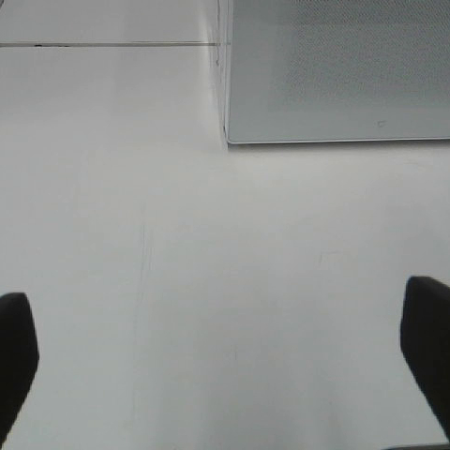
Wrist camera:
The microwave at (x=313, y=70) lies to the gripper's right.
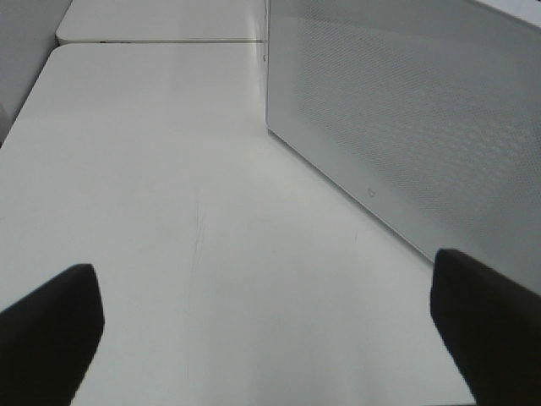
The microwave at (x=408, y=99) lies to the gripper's right.
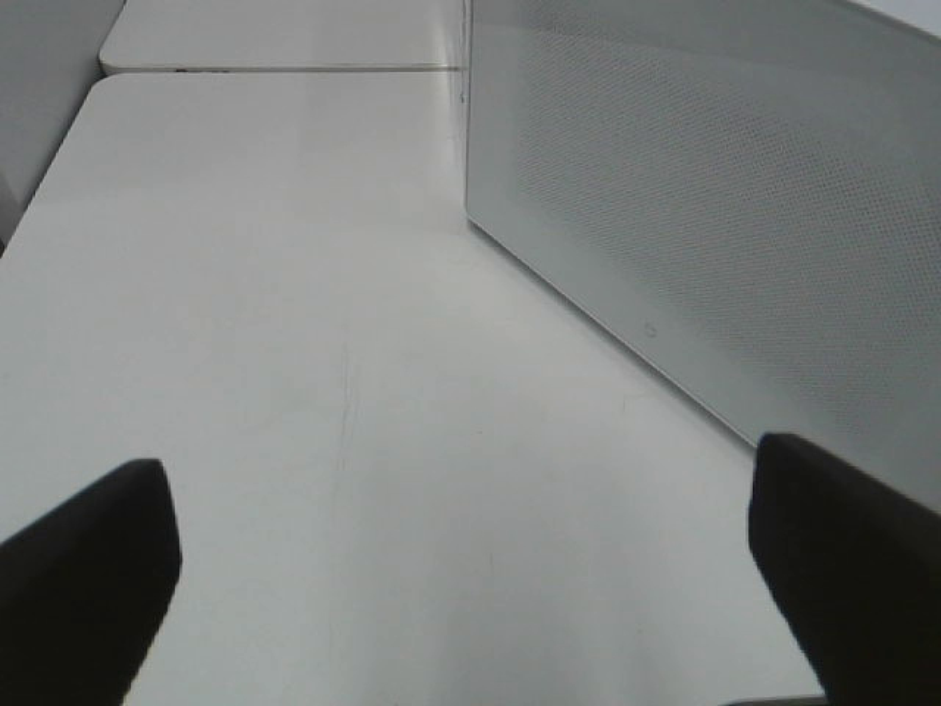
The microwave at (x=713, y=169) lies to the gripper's right.
